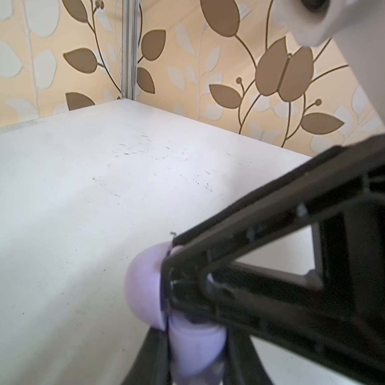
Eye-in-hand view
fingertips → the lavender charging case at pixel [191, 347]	2.7 cm.
